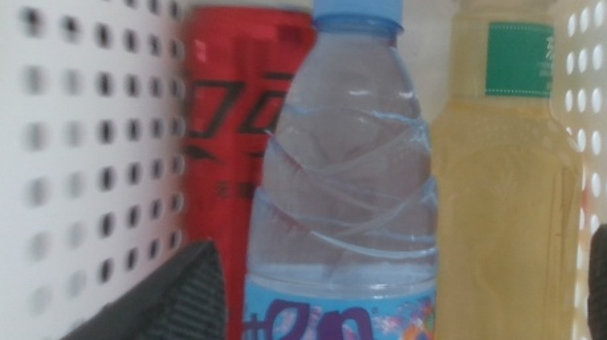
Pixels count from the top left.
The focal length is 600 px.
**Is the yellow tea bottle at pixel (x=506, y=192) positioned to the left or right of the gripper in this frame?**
Right

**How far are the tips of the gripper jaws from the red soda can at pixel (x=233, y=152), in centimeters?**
13.7 centimeters

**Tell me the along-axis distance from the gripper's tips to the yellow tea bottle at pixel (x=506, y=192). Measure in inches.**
3.6 inches

